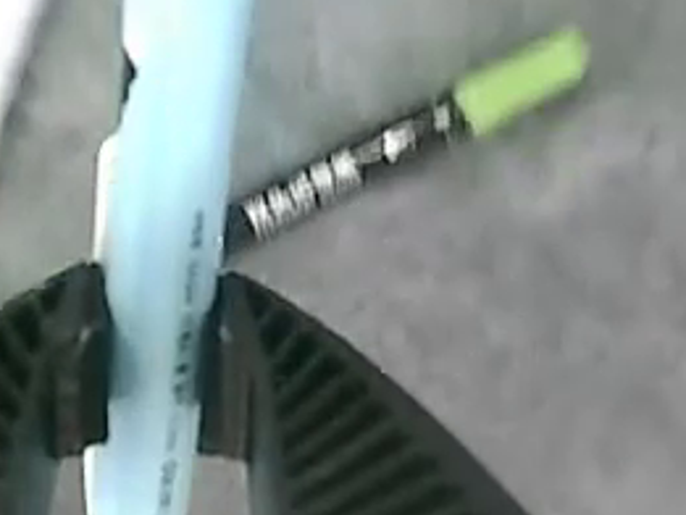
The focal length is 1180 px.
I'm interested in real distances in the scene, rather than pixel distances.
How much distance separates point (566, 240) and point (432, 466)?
163 mm

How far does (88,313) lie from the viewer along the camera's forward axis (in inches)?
4.75

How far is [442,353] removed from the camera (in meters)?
0.268

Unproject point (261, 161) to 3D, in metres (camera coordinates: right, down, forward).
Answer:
(-0.017, -0.020, 0.241)

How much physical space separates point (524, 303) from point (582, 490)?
0.052 meters

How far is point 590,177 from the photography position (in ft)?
0.832

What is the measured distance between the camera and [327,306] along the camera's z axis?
0.258 metres

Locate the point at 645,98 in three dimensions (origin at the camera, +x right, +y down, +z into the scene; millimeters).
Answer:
(62, -33, 248)

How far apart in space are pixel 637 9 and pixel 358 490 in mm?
163

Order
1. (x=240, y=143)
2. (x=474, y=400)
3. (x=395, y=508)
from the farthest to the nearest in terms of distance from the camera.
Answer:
(x=474, y=400) > (x=240, y=143) > (x=395, y=508)

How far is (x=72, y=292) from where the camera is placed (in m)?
0.124

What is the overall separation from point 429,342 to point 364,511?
0.549 ft

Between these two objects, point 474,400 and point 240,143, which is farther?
point 474,400

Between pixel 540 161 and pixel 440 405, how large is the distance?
0.061 m

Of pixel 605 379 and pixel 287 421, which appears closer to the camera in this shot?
pixel 287 421

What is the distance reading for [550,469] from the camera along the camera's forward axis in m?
0.285

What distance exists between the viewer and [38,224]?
240mm

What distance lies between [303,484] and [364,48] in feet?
0.474

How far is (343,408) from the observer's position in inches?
4.43

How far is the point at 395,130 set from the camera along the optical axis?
9.44 inches

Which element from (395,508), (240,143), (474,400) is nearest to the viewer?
(395,508)

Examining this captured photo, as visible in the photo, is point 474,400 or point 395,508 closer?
point 395,508

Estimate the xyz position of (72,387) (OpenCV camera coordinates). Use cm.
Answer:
(-2.6, 1.3, 11.5)
